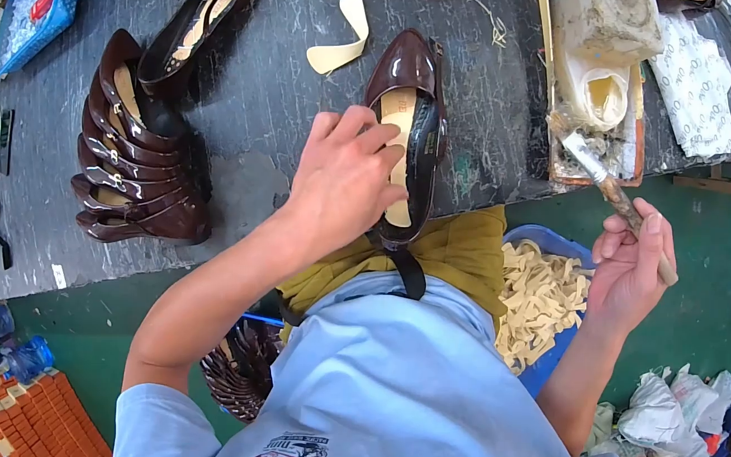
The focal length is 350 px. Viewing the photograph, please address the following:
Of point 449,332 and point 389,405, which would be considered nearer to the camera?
point 389,405

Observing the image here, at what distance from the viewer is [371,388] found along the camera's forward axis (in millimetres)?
315

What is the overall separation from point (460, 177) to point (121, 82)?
48.7 centimetres

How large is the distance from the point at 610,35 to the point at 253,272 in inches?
15.87

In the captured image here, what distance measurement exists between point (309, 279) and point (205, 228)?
177 mm

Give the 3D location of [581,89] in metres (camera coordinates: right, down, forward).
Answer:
(0.248, -0.160, 0.315)

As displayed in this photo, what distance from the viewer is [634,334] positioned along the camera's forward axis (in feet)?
3.796

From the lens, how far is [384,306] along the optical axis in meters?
0.407

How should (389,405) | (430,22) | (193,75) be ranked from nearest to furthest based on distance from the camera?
(389,405), (430,22), (193,75)

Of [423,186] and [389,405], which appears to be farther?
[423,186]

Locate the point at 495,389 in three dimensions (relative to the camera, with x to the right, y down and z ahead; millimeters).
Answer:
(133, 167, 311)

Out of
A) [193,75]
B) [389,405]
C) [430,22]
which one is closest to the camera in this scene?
[389,405]

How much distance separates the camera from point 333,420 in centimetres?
27.6

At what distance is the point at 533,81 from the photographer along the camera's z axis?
1.167ft

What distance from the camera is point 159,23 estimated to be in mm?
384

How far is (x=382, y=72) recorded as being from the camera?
1.174 ft

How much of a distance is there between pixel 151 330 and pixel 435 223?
42.8cm

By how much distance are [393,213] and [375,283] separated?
0.125 m

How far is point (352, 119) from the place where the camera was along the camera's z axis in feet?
0.982

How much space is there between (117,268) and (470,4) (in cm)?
67.0

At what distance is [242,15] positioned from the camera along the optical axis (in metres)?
0.377

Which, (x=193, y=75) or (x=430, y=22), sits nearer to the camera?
(x=430, y=22)

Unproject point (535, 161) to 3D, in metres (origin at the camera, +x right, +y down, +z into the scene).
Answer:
(0.206, -0.082, 0.377)
